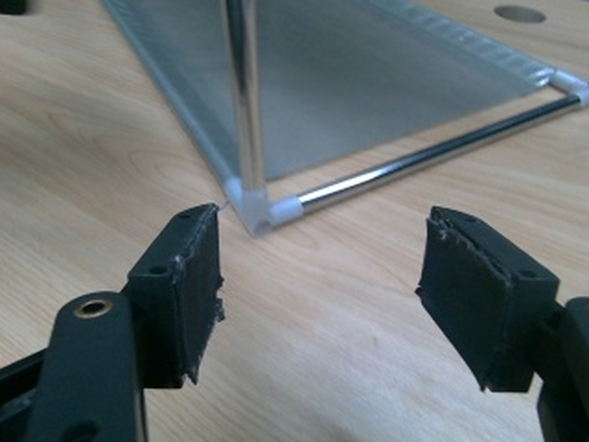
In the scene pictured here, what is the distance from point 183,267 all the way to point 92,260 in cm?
12.5

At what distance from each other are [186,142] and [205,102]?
0.154 feet

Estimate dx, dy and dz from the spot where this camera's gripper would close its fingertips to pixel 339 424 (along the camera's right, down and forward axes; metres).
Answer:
(0.008, 0.061, 0.020)

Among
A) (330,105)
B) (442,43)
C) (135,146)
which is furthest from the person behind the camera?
(442,43)

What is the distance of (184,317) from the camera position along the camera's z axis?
73mm

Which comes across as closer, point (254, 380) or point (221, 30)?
point (254, 380)

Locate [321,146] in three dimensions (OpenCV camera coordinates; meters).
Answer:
(0.016, -0.044, 0.238)

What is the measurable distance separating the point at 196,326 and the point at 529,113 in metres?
0.265

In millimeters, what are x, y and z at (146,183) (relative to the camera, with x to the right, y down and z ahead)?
(-79, -20, 212)

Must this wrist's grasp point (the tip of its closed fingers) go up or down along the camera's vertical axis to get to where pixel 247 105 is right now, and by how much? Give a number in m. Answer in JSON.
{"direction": "up", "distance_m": 0.051}

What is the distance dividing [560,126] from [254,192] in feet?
0.705

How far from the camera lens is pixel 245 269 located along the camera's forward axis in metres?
0.175

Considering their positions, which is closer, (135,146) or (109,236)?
(109,236)

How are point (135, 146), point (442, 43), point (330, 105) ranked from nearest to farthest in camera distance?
point (135, 146), point (330, 105), point (442, 43)

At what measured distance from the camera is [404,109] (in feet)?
0.887

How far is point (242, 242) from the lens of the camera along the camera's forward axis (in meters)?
0.186

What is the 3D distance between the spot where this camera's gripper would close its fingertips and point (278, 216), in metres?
0.079

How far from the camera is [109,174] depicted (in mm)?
217

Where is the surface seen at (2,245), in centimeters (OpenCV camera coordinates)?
(-13.4, 1.1, 18.0)

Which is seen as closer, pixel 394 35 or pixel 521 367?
pixel 521 367

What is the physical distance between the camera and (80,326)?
2.45 inches

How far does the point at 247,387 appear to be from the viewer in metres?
0.140

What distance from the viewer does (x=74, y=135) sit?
0.241m

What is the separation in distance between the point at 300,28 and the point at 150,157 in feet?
0.698

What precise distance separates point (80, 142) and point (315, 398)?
0.651 feet

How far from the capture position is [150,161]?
0.739 feet

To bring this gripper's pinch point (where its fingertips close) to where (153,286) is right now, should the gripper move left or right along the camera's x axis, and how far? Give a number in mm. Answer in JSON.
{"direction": "left", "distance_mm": 32}
